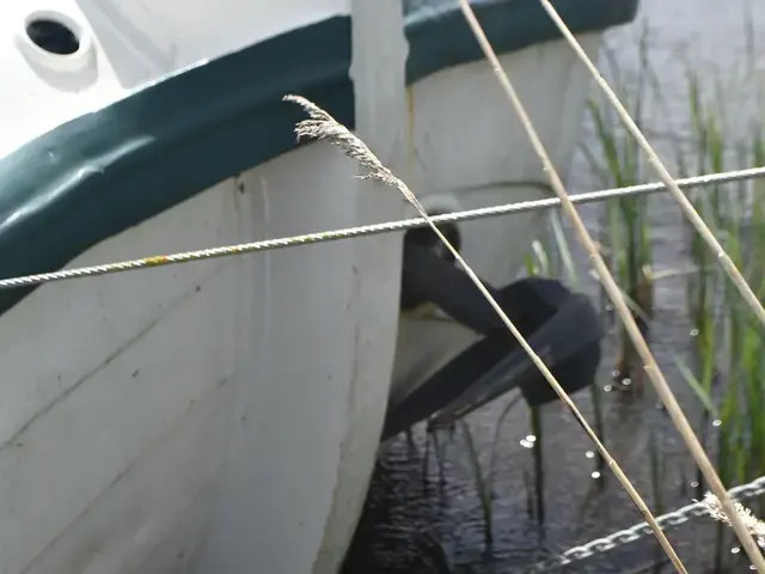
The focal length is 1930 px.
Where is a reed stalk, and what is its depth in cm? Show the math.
Position in the image: (385, 178)
Edge pixels: (299, 97), (681, 571)
Apparent size = √((681 - 299)² + (571 - 97)²) = 609 px
Real size ≈ 65.0 cm
Distance = focal length · real size / apparent size = 1930 · 65.0 / 609 = 206.0 cm
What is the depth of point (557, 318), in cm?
281.4
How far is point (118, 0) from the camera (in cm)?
239.3
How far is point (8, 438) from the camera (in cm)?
222.0
